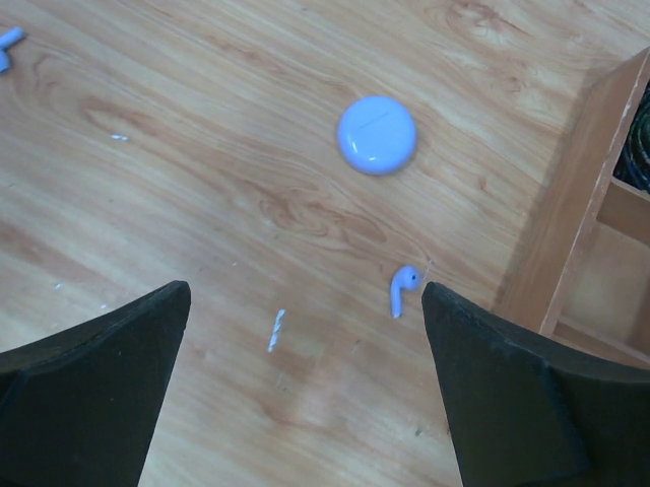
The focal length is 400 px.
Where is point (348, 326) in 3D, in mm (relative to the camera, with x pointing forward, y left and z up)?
(246, -17, -53)

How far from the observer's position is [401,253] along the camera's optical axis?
10.03 inches

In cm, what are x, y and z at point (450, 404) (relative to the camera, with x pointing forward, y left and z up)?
(12.1, -4.0, -5.0)

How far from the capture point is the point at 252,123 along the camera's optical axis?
0.841 feet

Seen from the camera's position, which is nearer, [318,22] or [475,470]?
[475,470]

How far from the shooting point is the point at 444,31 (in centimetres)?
27.6

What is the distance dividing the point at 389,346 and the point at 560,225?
125 mm

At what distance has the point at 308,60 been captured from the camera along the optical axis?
265mm

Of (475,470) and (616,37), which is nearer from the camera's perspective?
(475,470)

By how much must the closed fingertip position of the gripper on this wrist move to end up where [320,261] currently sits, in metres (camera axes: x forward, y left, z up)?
(0.101, -0.005, 0.007)

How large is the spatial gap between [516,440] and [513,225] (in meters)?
0.209

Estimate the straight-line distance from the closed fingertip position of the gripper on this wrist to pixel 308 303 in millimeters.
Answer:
99

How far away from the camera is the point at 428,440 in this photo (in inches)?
9.54

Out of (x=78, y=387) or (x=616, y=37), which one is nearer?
(x=78, y=387)

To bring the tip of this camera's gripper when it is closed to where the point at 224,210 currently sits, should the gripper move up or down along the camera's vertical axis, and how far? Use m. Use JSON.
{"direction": "up", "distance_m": 0.039}

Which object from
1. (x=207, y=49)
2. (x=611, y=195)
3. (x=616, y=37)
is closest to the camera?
(x=611, y=195)

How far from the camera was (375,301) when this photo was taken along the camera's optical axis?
25.0 cm

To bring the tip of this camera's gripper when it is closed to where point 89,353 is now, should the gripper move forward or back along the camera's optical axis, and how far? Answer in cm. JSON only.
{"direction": "back", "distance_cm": 6.2}

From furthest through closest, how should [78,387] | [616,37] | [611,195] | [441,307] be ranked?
[616,37] → [611,195] → [441,307] → [78,387]

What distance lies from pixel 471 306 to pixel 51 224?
244mm

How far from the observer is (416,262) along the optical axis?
10.03 inches

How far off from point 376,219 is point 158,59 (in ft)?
0.578

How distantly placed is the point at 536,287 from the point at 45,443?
0.235m

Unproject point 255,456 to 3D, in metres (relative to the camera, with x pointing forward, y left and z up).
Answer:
(0.233, 0.040, -0.128)

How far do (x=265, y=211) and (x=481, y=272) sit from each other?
0.478ft

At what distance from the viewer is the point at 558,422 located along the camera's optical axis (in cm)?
6.7

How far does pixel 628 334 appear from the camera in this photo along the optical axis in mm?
255
